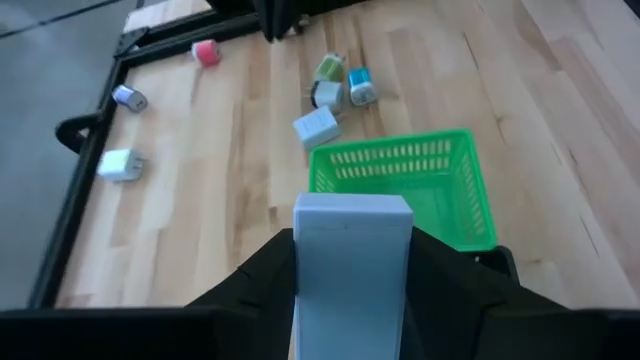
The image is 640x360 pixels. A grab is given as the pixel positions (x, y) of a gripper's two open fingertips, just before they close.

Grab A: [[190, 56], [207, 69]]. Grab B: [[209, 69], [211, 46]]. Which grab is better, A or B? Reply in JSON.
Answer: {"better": "B", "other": "slips"}

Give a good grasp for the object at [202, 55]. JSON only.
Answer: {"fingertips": [[190, 64], [227, 52]]}

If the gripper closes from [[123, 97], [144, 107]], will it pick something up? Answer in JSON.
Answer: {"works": true}

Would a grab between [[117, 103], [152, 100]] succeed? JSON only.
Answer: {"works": true}

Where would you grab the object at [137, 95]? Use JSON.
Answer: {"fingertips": [[123, 114], [145, 91]]}

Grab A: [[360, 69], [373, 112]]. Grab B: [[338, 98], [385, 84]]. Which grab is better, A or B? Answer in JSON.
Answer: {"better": "A", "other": "blocked"}

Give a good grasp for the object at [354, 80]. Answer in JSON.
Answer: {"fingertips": [[340, 82], [384, 102]]}

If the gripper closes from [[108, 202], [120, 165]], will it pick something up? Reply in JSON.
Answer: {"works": false, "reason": "finger_hits_object"}

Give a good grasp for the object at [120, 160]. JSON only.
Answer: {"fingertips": [[122, 195], [135, 144]]}

